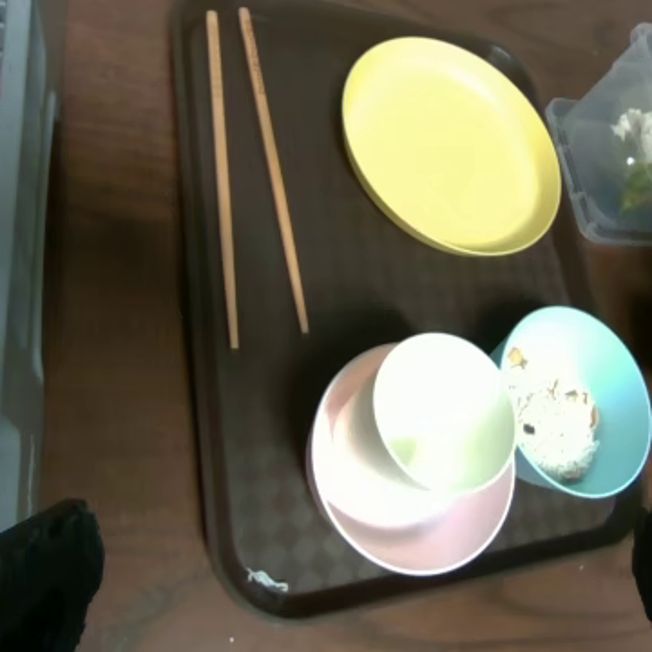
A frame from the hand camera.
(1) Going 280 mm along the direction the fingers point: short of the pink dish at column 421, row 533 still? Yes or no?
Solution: no
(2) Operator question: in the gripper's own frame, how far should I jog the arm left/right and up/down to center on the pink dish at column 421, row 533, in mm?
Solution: 31 to the right / 166 down
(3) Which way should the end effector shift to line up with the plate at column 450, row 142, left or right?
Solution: right
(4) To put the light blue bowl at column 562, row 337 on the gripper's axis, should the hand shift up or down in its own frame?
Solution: down
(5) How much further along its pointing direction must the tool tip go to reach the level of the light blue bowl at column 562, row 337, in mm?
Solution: 293
